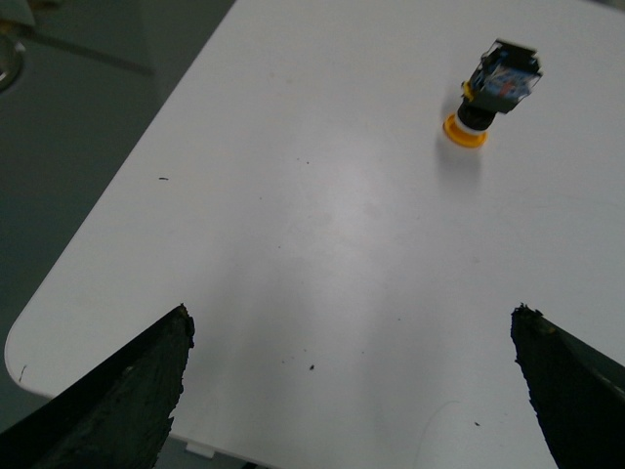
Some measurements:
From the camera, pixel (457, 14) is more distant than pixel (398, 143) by 12 centimetres.
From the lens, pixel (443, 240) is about 28 centimetres away.
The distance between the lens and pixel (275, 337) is 23 centimetres.
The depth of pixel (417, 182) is 30 centimetres.
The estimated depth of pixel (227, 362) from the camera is 22 centimetres.
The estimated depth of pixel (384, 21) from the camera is 41 centimetres.
